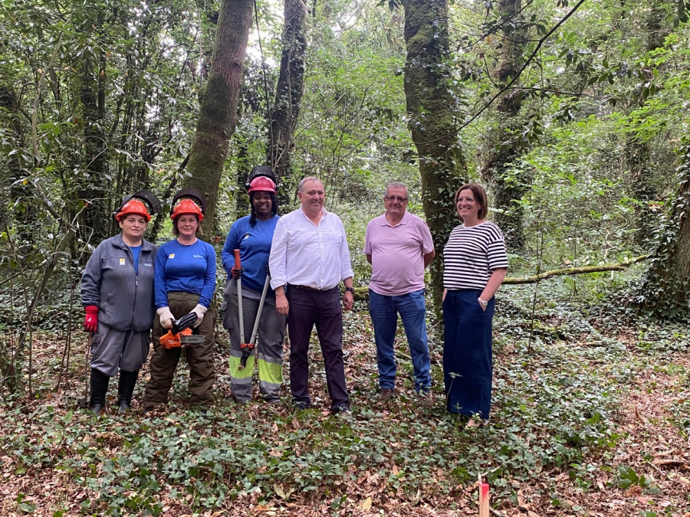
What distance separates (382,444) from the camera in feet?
12.5

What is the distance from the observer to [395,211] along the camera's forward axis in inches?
201

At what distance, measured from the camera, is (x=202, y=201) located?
503cm

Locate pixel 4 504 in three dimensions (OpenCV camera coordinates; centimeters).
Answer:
(-221, 160, 309)

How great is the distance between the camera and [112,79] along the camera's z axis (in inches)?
220

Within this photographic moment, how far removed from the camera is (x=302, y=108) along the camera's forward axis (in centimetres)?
1066

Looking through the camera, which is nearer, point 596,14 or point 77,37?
point 77,37

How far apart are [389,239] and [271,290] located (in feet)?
4.48

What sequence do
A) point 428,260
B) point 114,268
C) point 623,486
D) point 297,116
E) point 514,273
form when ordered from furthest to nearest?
point 514,273
point 297,116
point 428,260
point 114,268
point 623,486

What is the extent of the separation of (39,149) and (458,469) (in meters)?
5.05

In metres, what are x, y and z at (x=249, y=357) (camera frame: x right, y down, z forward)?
(-0.95, 0.98, 4.73)

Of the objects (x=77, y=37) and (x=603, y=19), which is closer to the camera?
(x=77, y=37)

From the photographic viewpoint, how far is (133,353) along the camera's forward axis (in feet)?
15.2

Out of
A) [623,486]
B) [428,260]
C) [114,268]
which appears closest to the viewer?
[623,486]

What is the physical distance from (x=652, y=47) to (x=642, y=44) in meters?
0.70

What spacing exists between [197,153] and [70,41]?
1.71 metres

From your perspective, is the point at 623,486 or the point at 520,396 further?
the point at 520,396

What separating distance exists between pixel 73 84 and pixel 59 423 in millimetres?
4423

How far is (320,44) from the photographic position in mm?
10984

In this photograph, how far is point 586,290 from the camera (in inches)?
407

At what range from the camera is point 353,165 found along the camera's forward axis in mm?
10641

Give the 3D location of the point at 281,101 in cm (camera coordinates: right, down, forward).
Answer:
(-128, -319, 967)

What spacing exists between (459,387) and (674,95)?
11514 millimetres
